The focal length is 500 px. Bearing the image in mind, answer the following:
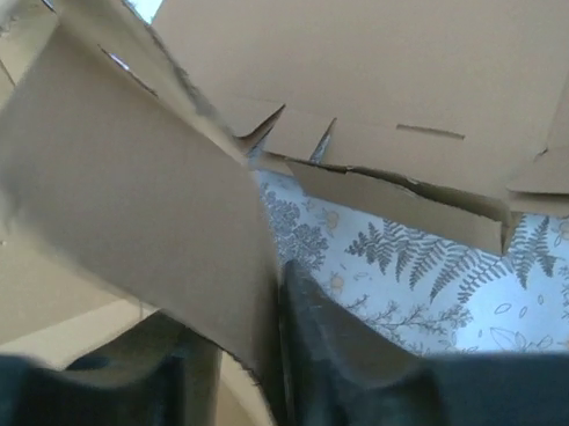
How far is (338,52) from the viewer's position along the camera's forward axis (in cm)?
50.7

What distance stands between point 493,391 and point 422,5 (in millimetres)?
513

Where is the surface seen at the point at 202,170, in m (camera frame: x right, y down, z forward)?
(-0.019, -0.010, 0.113)

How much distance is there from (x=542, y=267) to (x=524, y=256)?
0.015 metres

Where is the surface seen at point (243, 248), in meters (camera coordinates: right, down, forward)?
(-0.010, 0.008, 0.120)

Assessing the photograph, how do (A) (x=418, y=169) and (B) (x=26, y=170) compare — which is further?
(A) (x=418, y=169)

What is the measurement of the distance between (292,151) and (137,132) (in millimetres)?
381

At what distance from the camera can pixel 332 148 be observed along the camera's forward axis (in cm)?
47.6

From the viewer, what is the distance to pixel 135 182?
0.310ft

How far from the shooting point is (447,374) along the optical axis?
1.52 inches

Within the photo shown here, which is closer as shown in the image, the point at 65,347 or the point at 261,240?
the point at 261,240

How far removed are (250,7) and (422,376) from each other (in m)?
0.595

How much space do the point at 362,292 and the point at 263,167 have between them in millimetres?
160

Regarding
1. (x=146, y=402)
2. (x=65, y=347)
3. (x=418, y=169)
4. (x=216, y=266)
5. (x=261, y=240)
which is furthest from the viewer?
(x=418, y=169)

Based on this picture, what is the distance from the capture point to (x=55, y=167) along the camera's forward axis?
0.265 feet

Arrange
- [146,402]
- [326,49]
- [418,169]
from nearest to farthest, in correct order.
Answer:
[146,402] → [418,169] → [326,49]

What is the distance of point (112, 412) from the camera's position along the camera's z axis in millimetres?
48

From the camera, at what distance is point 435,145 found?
43.5 centimetres

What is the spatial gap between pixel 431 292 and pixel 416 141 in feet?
0.430

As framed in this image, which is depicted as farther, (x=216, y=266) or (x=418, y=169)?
(x=418, y=169)

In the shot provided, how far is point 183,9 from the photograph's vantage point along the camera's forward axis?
624mm

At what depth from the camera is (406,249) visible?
421mm

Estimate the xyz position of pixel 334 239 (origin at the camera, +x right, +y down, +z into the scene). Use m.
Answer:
(0.043, 0.023, 0.449)
